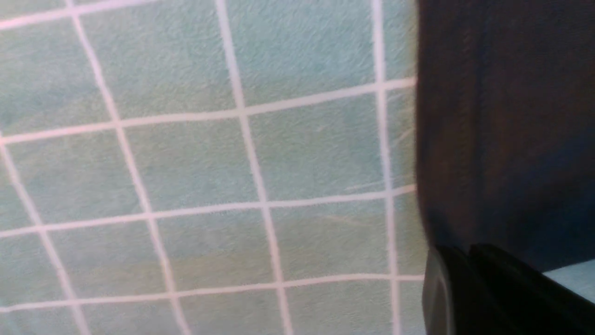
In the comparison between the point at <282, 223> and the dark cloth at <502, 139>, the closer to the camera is the dark cloth at <502, 139>.
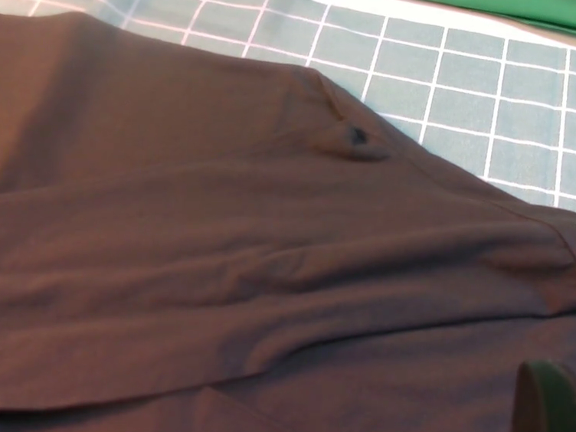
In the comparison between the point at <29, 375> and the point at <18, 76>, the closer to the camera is the point at <29, 375>.
